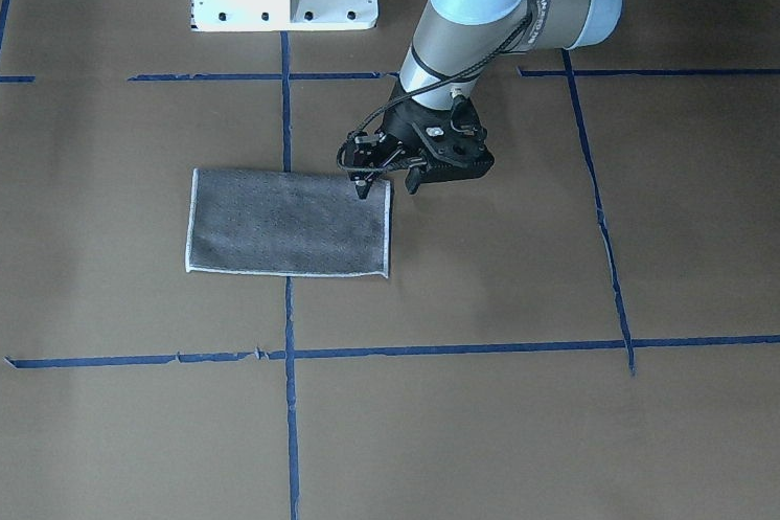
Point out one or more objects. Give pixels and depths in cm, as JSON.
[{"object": "pink grey microfiber towel", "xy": [241, 221], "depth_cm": 89.6}]
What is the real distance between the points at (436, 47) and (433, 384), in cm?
37.1
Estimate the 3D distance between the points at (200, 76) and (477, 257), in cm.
45.1
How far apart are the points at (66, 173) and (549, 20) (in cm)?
60.9
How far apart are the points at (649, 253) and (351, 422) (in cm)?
43.7
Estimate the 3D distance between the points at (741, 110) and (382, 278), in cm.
57.9
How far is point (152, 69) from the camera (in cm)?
98.9
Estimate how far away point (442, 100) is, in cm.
71.4
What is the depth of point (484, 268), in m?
0.887
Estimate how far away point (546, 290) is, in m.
0.881
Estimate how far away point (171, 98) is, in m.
0.970
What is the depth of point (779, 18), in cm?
107.8
